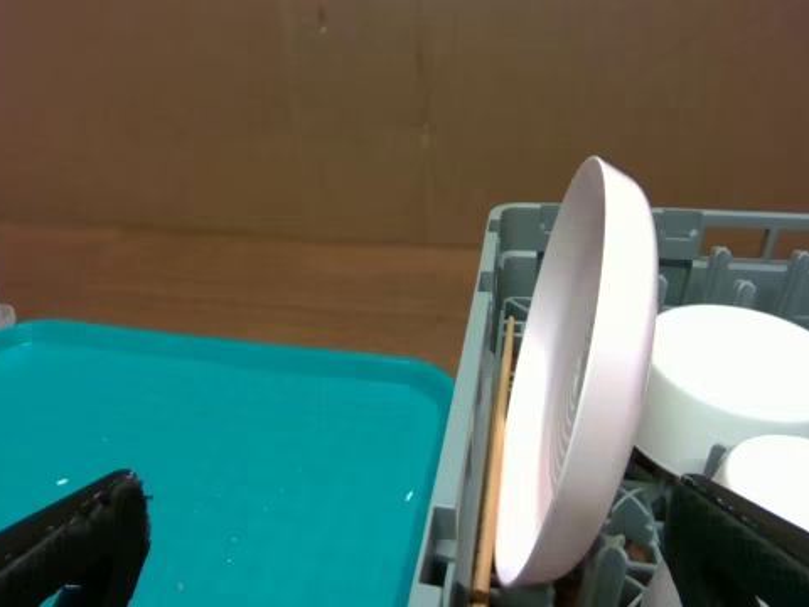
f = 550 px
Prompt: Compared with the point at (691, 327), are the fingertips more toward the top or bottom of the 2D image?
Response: bottom

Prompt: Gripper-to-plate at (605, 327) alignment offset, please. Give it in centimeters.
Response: right: 5.1 centimetres, up: 0.7 centimetres

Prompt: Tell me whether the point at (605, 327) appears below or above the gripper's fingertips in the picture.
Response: above

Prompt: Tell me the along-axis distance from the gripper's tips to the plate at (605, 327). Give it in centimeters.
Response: 5.2 centimetres

